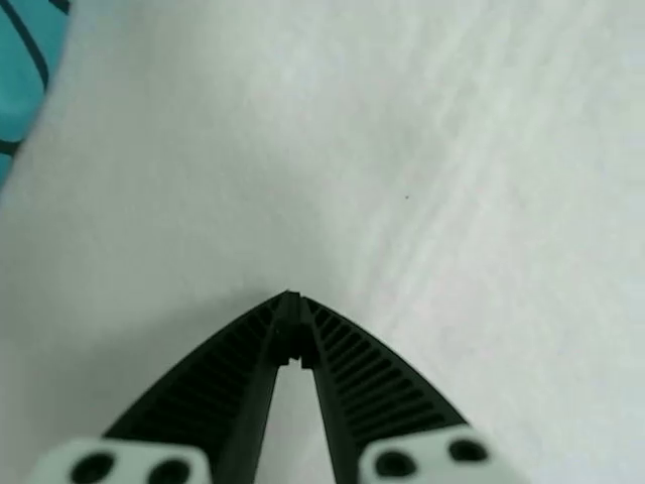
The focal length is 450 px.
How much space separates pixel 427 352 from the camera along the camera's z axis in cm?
13.0

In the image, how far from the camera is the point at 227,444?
0.079 metres

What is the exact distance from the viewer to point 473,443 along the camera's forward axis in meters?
0.077

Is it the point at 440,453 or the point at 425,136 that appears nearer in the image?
the point at 440,453

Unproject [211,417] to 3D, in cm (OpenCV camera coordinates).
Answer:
(-2.1, 3.3, 8.5)

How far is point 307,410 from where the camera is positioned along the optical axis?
13.5 centimetres

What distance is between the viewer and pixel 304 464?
13.6 centimetres

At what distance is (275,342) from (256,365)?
0.012 m

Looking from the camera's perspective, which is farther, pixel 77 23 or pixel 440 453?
pixel 77 23

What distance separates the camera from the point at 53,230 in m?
0.140

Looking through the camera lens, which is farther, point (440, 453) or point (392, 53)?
point (392, 53)

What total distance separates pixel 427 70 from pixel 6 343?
0.153m

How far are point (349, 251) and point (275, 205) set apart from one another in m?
0.025

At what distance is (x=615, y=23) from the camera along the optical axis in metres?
0.120

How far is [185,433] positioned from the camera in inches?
3.20

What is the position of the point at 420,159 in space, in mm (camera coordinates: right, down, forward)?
(27, -23, 127)

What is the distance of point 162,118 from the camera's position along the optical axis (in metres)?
0.134

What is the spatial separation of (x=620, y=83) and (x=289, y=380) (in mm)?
122

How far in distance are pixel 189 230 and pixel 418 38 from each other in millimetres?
85

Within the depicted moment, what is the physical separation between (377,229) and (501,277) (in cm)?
3.7

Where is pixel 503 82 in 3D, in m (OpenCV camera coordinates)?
(0.049, -0.043, 0.123)
